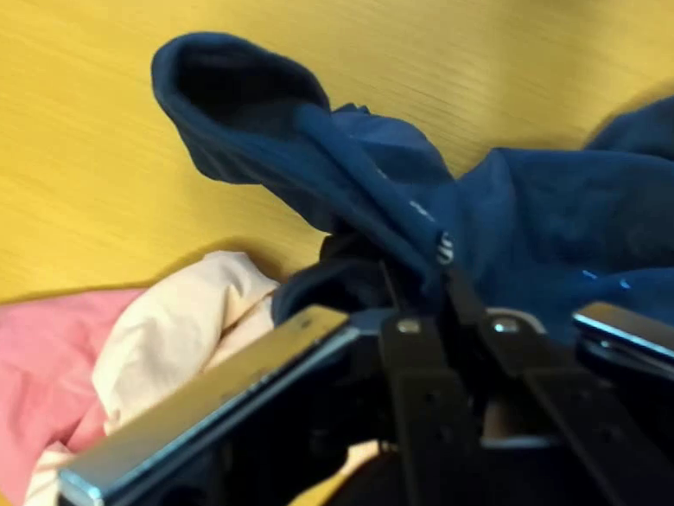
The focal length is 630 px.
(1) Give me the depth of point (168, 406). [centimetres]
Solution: Roughly 10.2 centimetres.
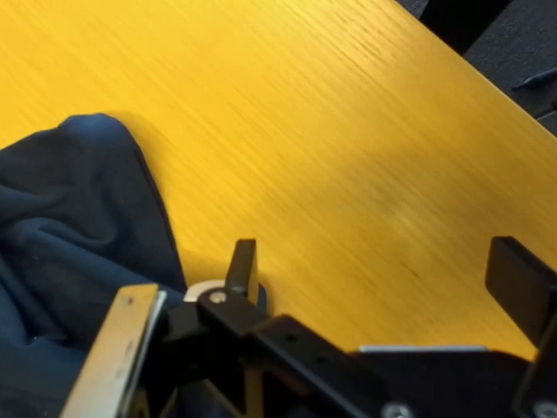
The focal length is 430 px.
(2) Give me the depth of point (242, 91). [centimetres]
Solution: Roughly 27.2 centimetres.
